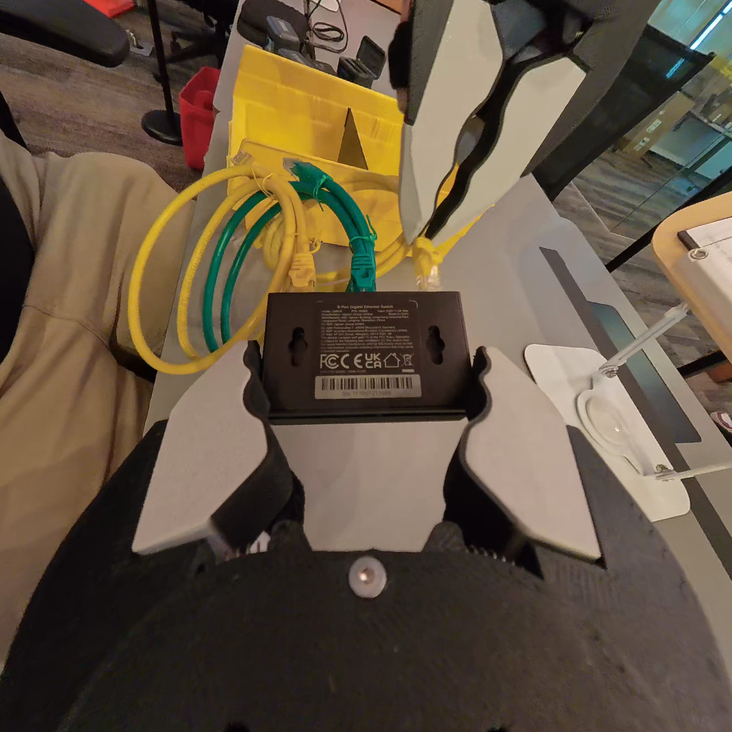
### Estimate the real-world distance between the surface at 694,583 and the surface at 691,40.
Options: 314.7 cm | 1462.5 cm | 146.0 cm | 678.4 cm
678.4 cm

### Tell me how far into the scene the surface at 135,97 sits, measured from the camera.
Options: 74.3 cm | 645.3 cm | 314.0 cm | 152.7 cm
152.7 cm

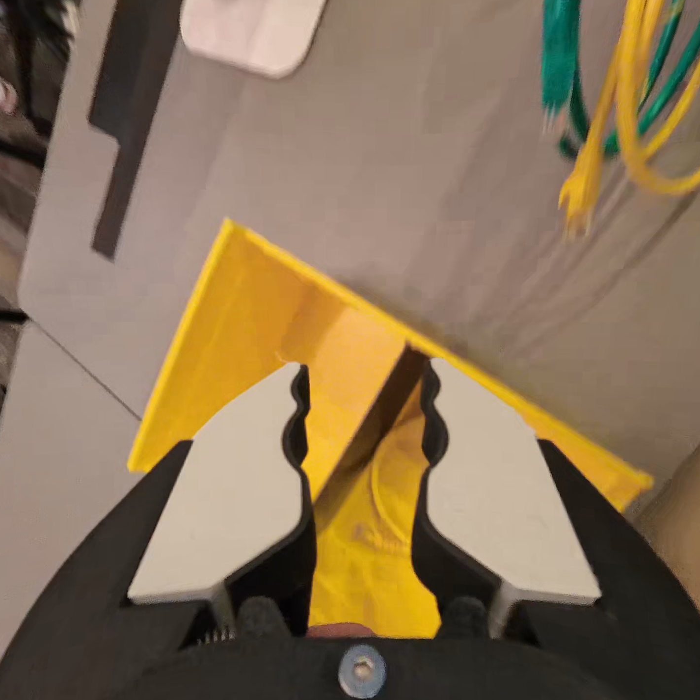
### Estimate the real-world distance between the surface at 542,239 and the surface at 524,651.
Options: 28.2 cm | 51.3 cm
28.2 cm

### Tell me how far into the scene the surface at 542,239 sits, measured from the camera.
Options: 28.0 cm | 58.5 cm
28.0 cm

